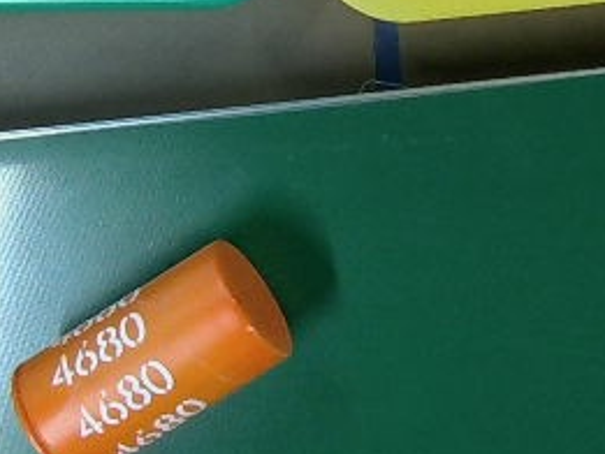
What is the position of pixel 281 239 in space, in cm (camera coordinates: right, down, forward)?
(-0.7, 0.4, 38.4)

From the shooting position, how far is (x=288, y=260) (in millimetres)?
385

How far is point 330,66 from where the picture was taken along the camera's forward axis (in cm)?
43.5

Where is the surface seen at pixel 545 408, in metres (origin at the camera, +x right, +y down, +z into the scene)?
(0.088, 0.066, 0.386)

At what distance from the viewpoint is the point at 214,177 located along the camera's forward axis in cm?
38.2

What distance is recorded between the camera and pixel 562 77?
0.363 m

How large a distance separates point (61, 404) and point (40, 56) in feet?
0.477

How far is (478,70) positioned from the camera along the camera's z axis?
16.95 inches

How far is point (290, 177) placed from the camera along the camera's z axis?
37.9 cm

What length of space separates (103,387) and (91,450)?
2.4cm

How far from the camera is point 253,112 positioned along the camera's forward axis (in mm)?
376

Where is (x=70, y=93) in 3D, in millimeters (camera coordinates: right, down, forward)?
(-92, -54, 447)

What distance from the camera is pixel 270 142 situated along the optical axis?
1.236ft

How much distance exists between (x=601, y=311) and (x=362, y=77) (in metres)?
0.136

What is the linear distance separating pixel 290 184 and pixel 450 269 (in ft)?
0.210

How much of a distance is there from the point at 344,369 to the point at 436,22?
0.144 m

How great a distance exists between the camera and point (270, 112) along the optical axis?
375 millimetres
